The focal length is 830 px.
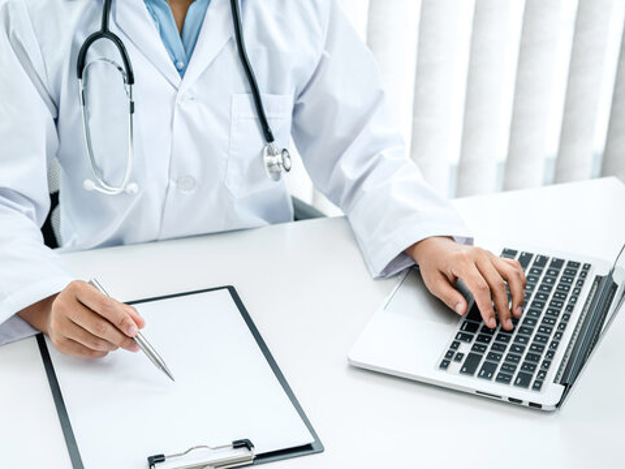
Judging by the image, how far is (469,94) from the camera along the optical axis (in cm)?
207

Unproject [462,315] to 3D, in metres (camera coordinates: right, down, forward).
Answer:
(0.18, 0.10, 0.99)

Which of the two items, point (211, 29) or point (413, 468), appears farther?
point (211, 29)

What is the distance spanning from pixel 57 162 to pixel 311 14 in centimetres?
44

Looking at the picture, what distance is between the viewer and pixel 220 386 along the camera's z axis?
33.8 inches

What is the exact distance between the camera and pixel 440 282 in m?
1.02

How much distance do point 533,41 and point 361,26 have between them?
45cm

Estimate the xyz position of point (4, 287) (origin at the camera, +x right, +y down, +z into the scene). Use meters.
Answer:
(-0.36, 0.06, 0.95)

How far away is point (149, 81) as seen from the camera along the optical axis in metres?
1.11

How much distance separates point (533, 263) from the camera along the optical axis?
111 centimetres

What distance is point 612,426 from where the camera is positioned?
83cm

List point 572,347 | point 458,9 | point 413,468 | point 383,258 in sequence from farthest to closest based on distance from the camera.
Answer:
point 458,9
point 383,258
point 572,347
point 413,468

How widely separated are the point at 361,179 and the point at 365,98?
0.13 metres

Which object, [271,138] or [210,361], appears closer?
[210,361]

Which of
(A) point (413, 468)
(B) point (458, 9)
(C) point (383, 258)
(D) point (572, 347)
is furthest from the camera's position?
(B) point (458, 9)

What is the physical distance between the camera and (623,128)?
7.41 ft

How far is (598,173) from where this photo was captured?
242cm

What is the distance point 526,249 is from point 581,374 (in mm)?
348

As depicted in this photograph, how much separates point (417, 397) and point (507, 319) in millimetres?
163

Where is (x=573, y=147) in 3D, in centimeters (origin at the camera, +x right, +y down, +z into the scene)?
(70, -23, 222)

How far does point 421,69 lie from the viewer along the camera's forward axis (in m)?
1.99

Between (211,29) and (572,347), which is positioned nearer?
(572,347)

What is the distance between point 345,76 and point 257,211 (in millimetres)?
249
